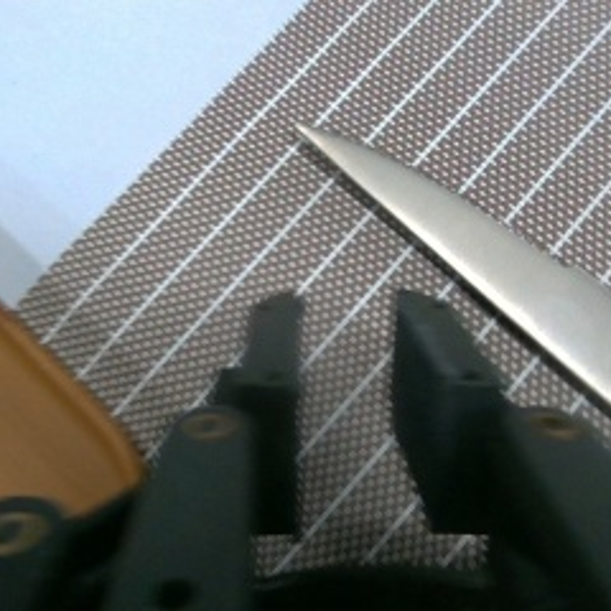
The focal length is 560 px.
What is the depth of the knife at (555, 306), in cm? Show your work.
Real size ≈ 2.0 cm
Endpoints: (529, 335), (586, 273)
Apparent size = √((586 - 529)² + (335 - 273)²) = 84 px
Depth = focal length × real size / apparent size = 560 × 2.0 / 84 = 13.3 cm
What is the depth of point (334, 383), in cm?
12.7
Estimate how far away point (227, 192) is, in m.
0.136
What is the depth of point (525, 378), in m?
0.125
